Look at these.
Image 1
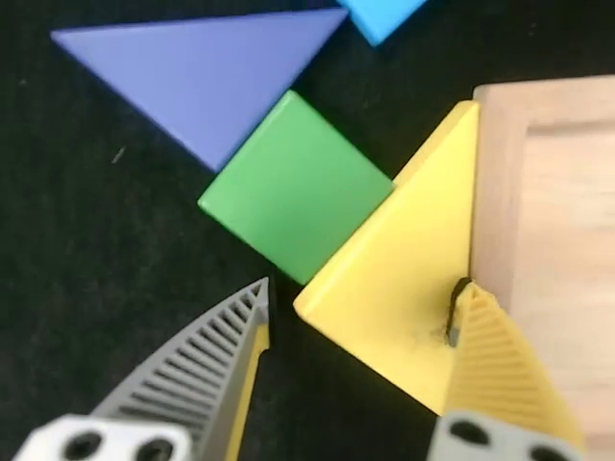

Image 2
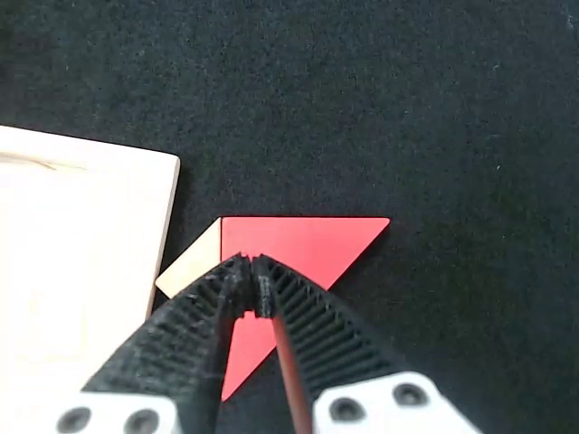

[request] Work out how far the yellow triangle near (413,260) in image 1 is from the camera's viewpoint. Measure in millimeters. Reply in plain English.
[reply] I'd say 111 millimetres.
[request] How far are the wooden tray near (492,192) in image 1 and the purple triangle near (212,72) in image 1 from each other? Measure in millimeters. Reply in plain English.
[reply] They're about 72 millimetres apart.
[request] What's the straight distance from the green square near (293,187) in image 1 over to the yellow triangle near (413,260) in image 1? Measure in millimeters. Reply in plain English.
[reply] Close to 36 millimetres.
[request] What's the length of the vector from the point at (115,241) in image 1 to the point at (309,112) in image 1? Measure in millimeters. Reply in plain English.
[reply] My estimate is 62 millimetres.
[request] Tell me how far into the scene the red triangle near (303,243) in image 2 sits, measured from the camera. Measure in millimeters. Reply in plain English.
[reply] 166 millimetres or so.
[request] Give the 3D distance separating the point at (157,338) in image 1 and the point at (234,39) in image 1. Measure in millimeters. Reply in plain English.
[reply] Roughly 83 millimetres in a straight line.
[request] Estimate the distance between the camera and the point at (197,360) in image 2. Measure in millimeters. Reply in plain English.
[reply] 87 millimetres, roughly.
